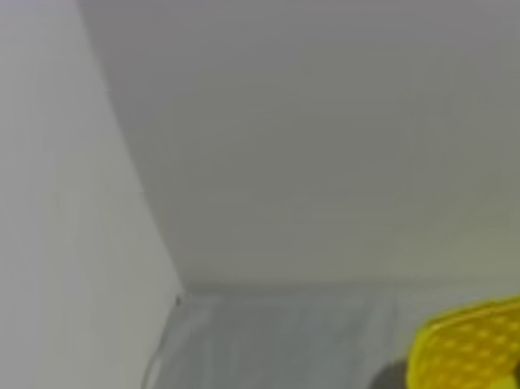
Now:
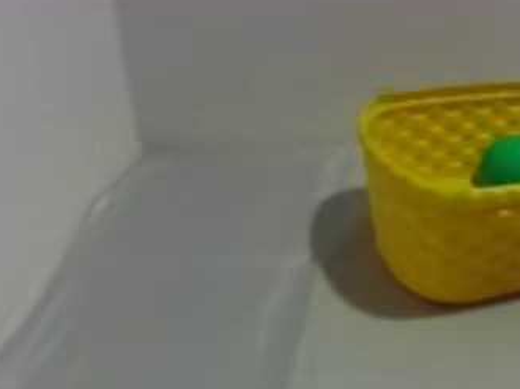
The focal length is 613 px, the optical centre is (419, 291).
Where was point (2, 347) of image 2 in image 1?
out of view
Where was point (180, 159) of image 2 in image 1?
[224, 301]
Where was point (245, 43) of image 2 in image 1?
[278, 194]
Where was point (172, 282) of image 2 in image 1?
out of view
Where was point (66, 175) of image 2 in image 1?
[119, 363]
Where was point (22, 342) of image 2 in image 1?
out of view
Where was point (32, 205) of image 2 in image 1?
out of view
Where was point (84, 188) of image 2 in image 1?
[136, 361]
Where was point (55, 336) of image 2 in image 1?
out of view
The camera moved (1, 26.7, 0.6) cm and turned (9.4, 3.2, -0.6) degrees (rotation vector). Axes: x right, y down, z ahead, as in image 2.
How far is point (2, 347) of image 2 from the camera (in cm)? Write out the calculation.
Same point in image 1: out of view, so can't triangulate
Estimated depth ≈ 40.5 cm
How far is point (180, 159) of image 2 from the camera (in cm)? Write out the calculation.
Same point in image 1: (224, 301)
Lens distortion: too large to triangulate
Estimated depth ≈ 64.4 cm
